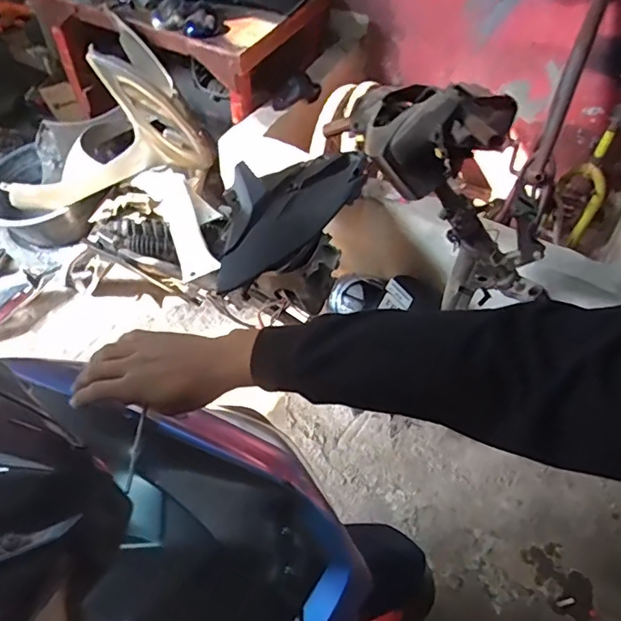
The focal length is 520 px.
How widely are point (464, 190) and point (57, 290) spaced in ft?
5.308

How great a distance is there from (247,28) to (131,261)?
0.793 m

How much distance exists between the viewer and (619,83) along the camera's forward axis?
1669 millimetres

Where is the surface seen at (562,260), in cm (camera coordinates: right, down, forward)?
(60.6, -11.9, 126.0)

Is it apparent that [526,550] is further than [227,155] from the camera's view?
No

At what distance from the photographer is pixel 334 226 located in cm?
148.2

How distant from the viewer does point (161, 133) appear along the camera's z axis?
5.229 ft

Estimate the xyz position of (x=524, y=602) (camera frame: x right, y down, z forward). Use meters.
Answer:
(0.500, 0.684, 1.227)

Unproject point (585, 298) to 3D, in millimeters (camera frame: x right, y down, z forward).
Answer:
(659, -29, 1258)

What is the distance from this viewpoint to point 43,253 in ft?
5.934

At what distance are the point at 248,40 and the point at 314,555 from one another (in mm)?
1465

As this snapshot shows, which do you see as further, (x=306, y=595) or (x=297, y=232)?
(x=297, y=232)

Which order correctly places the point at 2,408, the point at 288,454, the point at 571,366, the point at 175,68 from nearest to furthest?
1. the point at 571,366
2. the point at 2,408
3. the point at 288,454
4. the point at 175,68

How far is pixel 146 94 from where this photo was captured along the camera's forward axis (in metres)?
1.496

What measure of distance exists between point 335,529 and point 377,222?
974 millimetres

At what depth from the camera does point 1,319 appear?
1725mm

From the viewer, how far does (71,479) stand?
1.457 feet

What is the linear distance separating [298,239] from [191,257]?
0.905 feet

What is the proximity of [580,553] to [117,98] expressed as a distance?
5.624 feet

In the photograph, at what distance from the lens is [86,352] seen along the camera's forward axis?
168.6 centimetres

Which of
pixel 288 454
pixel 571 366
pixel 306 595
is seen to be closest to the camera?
pixel 571 366

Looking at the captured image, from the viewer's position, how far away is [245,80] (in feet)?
5.139

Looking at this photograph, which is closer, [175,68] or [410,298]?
[410,298]
